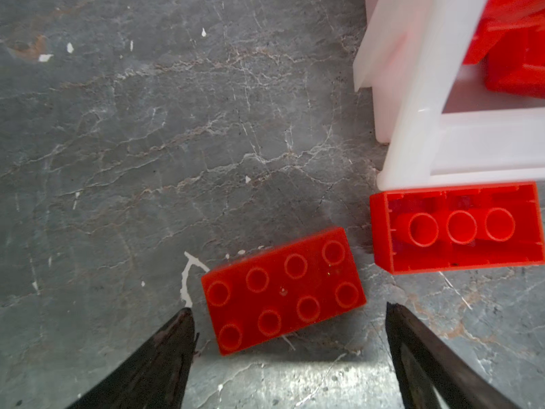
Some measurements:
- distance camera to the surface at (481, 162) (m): 0.076
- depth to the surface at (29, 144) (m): 0.132
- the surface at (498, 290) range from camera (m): 0.106
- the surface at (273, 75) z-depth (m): 0.121
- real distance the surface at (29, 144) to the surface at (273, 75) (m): 0.133
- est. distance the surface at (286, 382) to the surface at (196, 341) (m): 0.047
